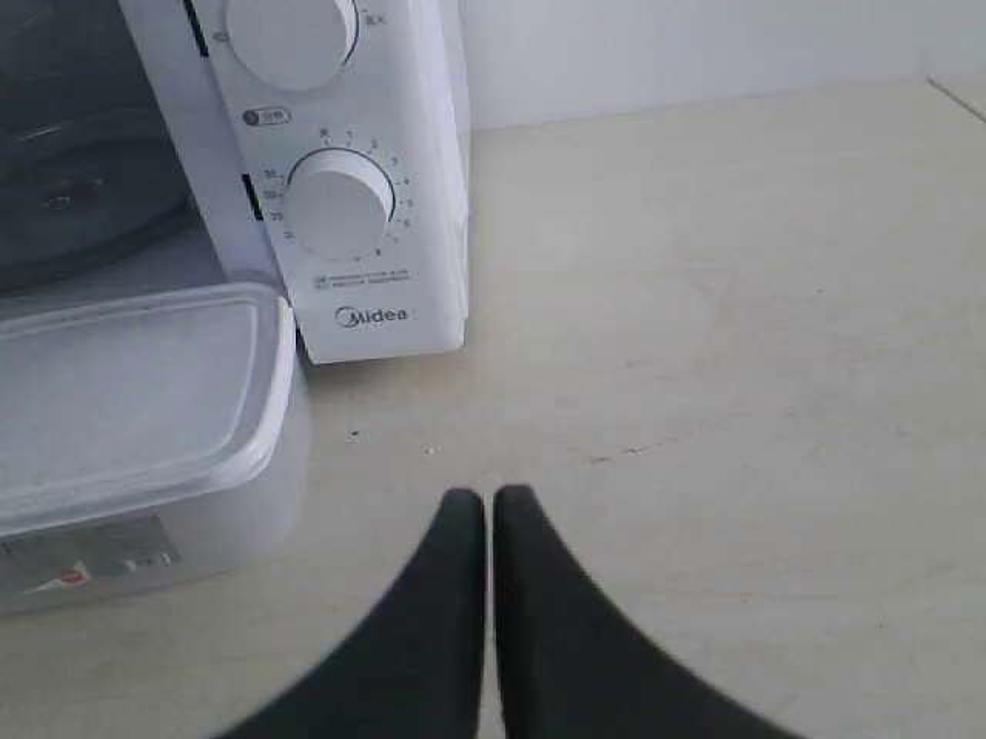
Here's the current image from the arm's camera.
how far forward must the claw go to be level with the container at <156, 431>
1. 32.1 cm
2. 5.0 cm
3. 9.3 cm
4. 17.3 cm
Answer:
4. 17.3 cm
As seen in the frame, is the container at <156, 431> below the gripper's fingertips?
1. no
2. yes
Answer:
1. no
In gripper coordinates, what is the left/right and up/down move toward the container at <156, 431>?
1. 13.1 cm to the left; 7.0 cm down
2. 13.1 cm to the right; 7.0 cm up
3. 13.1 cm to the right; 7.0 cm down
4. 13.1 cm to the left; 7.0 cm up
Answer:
1. 13.1 cm to the left; 7.0 cm down
